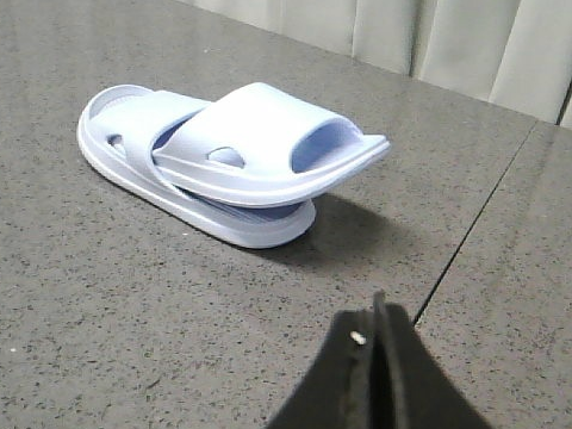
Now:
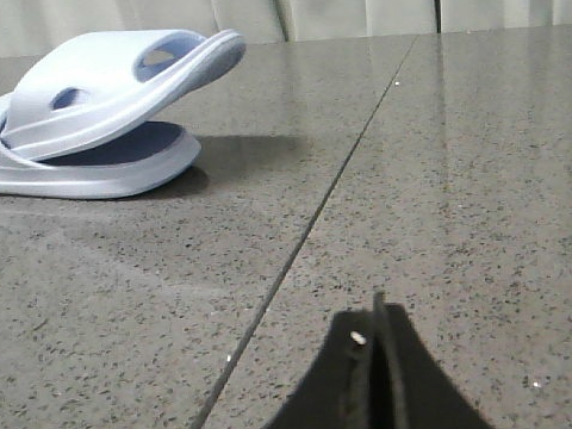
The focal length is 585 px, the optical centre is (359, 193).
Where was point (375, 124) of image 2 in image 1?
[474, 238]
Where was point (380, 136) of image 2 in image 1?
[476, 258]
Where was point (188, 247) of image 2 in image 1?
[286, 337]
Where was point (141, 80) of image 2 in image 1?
[294, 169]
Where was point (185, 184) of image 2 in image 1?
[292, 250]
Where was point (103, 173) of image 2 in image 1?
[228, 221]
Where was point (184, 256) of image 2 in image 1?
[281, 348]
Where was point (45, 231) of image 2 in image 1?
[168, 261]
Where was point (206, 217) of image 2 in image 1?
[305, 303]
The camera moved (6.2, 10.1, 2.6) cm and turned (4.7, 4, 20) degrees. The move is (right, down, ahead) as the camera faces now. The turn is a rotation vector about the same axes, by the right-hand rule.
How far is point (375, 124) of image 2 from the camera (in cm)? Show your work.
Match in image 1: (474, 238)
Lens distortion: small
With the camera's turn undone = (474, 238) rotated by (-4.7, -4, -20) degrees = (450, 250)
Shift in y = 250 − 124 = 126 px
Pixels from centre = 250 − 193 = 57 px
Depth = (focal length × move down − pixels from centre × move ahead) ÷ shift = (585 × 10.1 − 57 × 2.6) ÷ 126 = (5908.5 − 148.2) ÷ 126 = 5760.3 ÷ 126 = 45.7 cm
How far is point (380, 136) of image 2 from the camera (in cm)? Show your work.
Match in image 1: (476, 258)
Lens distortion: small
With the camera's turn undone = (476, 258) rotated by (-4.7, -4, -20) degrees = (459, 268)
Shift in y = 268 − 136 = 132 px
Pixels from centre = 268 − 193 = 75 px
Depth = (focal length × move down − pixels from centre × move ahead) ÷ shift = (585 × 10.1 − 75 × 2.6) ÷ 132 = (5908.5 − 195) ÷ 132 = 5713.5 ÷ 132 = 43.3 cm
